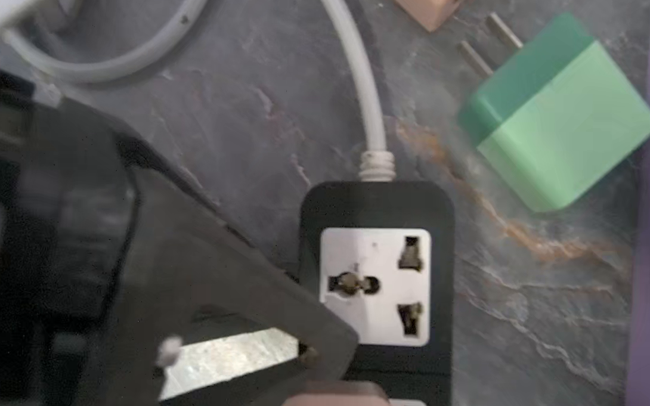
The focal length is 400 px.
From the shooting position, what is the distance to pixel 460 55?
0.527 feet

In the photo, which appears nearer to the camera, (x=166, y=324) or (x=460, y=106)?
(x=166, y=324)

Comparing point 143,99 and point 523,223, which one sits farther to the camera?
point 143,99

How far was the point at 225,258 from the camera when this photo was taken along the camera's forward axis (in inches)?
2.90

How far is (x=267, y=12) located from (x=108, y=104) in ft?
0.25

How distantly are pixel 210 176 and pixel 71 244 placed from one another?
11.2cm

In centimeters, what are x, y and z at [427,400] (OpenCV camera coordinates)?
(3.2, 5.7, 11.9)

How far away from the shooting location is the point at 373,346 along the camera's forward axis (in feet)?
0.40

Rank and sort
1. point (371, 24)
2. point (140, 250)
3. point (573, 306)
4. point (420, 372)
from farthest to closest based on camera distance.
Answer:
point (371, 24), point (573, 306), point (420, 372), point (140, 250)

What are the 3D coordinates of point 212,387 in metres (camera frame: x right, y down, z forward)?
(-0.029, 0.044, 0.099)

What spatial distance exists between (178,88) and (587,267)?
17.3 centimetres

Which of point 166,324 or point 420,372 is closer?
point 166,324

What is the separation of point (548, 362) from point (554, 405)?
1.5 centimetres

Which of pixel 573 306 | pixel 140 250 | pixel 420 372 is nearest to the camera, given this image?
pixel 140 250

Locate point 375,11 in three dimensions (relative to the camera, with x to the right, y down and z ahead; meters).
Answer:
(0.020, -0.069, 0.166)

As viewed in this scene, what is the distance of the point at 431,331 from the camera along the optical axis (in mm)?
121

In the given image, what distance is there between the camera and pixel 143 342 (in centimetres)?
6.6

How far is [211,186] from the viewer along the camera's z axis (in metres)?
0.17

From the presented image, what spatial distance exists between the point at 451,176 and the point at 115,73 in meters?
0.14

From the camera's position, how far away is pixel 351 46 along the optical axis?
150mm

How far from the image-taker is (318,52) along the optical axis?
0.17 m

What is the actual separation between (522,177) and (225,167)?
0.365 ft

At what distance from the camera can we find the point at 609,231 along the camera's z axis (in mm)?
146
